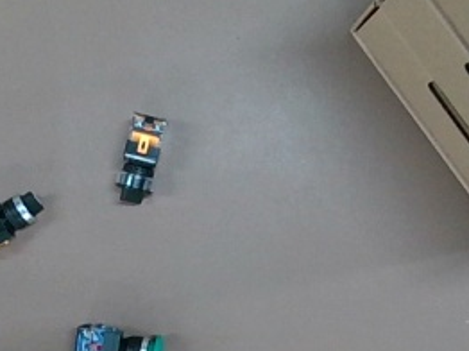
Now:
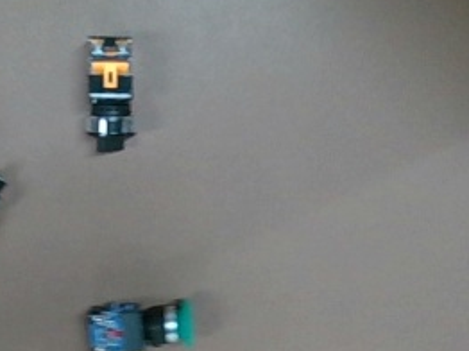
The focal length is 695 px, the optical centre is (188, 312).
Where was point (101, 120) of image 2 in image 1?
[128, 176]
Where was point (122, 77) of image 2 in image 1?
[152, 147]
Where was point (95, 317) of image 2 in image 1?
[84, 330]
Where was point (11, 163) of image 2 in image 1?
[52, 194]
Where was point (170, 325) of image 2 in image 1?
out of view
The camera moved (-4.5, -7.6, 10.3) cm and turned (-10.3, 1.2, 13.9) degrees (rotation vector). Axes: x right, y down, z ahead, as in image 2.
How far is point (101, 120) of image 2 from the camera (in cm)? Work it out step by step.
Match in image 1: (128, 176)
Lens distortion: small
Corrected for the turn = (128, 176) rotated by (10.3, -1.2, -13.9) degrees = (62, 63)
Disparity in y = 63 − 120 = -57 px
Pixels from centre = 63 − 312 = -249 px
Depth = (focal length × move down − pixels from centre × move ahead) ÷ disparity = (695 × (-7.6) − (-249) × 10.3) ÷ (-57) = (-5282 − (-2564.7)) ÷ (-57) = -2717.3 ÷ (-57) = 47.7 cm
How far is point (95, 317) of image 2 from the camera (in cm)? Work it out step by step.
Match in image 1: (84, 330)
Lens distortion: small
Corrected for the turn = (84, 330) rotated by (10.3, -1.2, -13.9) degrees = (60, 232)
Disparity in y = 232 − 317 = -85 px
Pixels from centre = 232 − 312 = -80 px
Depth = (focal length × move down − pixels from centre × move ahead) ÷ disparity = (695 × (-7.6) − (-80) × 10.3) ÷ (-85) = (-5282 − (-824)) ÷ (-85) = -4458 ÷ (-85) = 52.4 cm
